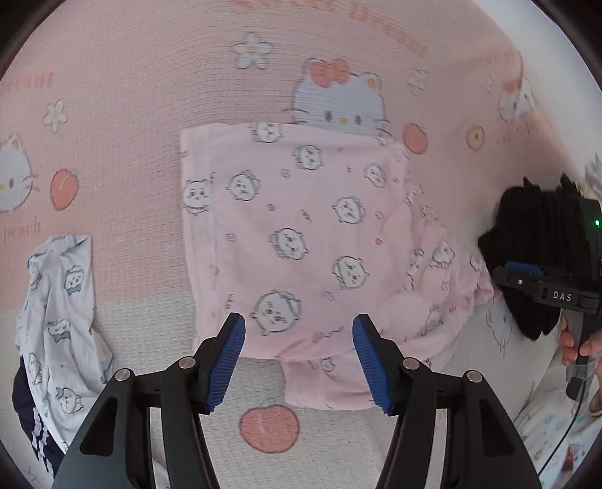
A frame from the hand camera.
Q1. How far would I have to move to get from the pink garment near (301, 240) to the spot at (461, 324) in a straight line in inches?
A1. approximately 8.0 in

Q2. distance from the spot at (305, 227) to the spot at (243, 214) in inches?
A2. approximately 2.4 in

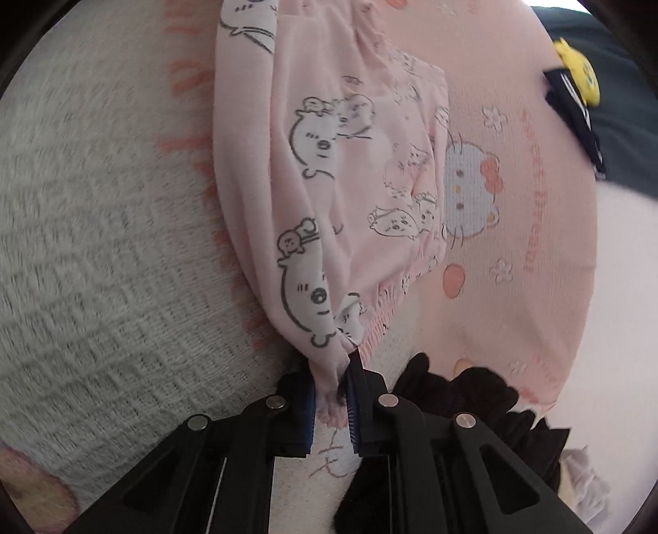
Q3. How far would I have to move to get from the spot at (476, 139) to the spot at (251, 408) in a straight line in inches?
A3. approximately 18.2 in

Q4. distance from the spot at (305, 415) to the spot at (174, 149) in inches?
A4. approximately 3.7 in

